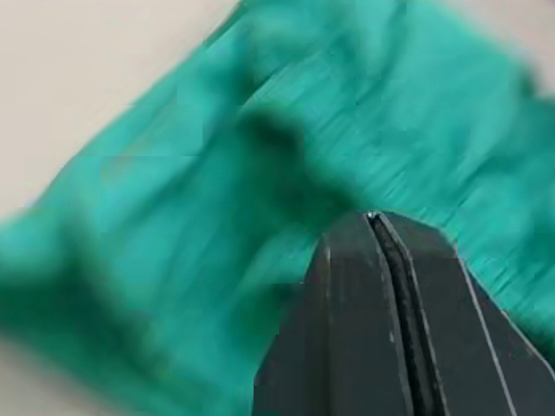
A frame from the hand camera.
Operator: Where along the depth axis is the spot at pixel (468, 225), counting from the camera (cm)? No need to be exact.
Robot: 18
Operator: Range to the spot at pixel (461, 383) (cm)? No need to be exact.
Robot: 6
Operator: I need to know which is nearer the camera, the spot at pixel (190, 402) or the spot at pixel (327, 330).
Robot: spot at pixel (327, 330)
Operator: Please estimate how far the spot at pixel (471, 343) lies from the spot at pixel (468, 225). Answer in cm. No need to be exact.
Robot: 12
